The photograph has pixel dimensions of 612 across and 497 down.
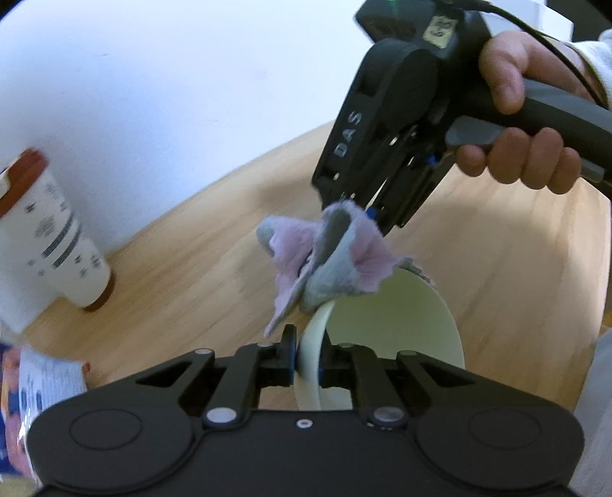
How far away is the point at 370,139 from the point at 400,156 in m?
0.034

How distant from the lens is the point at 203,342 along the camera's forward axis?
0.231 m

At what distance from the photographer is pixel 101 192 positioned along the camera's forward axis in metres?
0.267

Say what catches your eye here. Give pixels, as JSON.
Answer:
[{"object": "bunched lilac-and-grey microfibre cloth", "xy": [325, 264]}, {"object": "brown lid", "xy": [24, 180]}]

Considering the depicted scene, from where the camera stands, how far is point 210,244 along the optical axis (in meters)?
0.302

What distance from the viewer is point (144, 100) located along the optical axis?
244 millimetres

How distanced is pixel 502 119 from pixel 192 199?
0.358 metres

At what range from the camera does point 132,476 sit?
0.109 ft

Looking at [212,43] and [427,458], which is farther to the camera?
[212,43]

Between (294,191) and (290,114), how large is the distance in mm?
150

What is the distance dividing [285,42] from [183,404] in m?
0.420

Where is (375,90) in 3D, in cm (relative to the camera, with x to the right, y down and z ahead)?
(2.7, -6.8, 9.6)

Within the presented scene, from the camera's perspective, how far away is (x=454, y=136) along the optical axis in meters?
0.121

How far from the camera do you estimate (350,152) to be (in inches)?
4.50

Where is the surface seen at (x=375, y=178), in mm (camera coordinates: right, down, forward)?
(35, -42, 136)

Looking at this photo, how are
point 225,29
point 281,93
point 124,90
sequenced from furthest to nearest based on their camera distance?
point 281,93 → point 225,29 → point 124,90

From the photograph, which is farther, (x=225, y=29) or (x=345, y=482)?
(x=225, y=29)

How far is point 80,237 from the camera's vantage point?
0.737 feet
